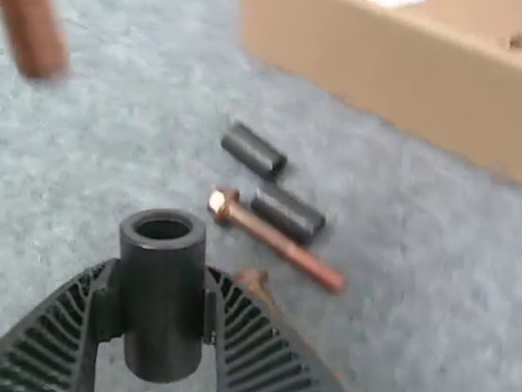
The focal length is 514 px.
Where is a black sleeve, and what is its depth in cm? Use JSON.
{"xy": [162, 292], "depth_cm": 11.2}
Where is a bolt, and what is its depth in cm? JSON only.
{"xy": [275, 240], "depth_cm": 25.2}
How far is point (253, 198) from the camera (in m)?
0.262
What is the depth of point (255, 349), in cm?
9.9
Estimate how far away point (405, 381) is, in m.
0.221
